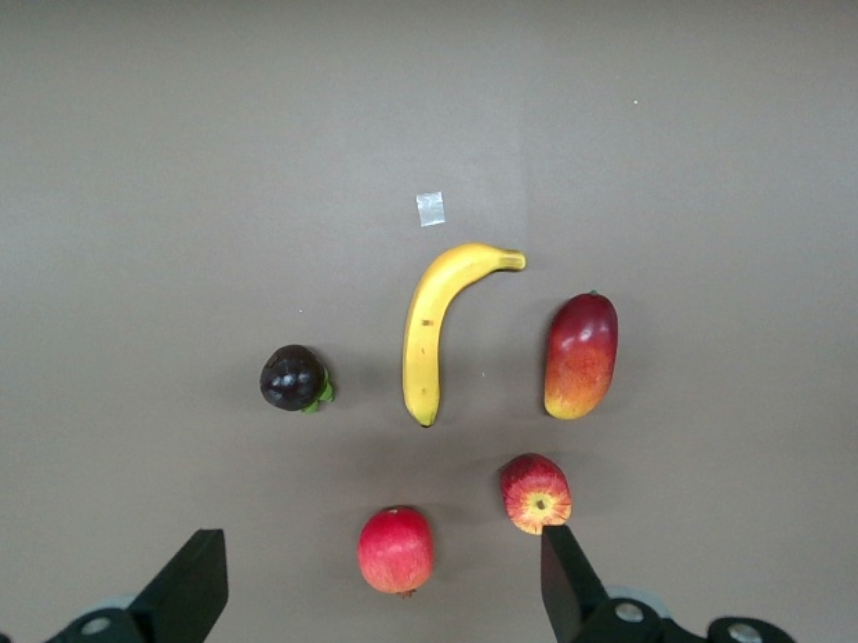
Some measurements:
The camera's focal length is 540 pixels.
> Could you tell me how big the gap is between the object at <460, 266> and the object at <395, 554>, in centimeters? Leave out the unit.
8.6
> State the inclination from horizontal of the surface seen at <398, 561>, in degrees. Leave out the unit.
11
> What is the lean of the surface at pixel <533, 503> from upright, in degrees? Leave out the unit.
86
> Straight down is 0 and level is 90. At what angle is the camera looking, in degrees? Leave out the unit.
7
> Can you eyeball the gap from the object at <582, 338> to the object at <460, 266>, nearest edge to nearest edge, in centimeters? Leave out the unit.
4.9
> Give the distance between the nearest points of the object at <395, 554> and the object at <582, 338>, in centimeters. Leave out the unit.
16.1
